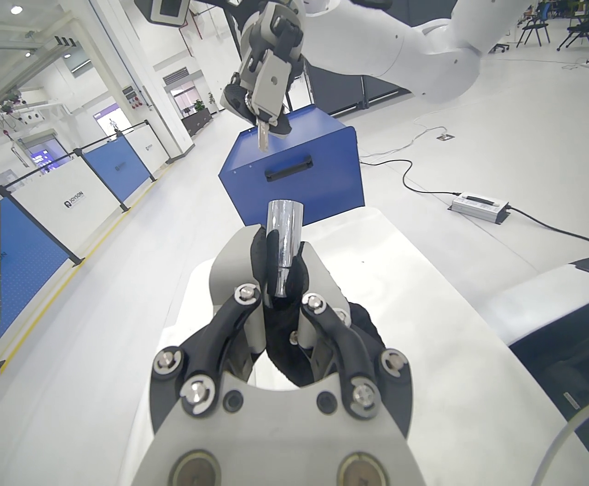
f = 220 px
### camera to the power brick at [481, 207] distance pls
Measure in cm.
Depth: 120.8 centimetres.

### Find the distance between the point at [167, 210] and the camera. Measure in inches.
That's 124.6 inches.

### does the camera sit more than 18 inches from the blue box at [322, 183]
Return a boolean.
true

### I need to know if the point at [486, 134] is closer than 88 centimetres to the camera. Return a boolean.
false

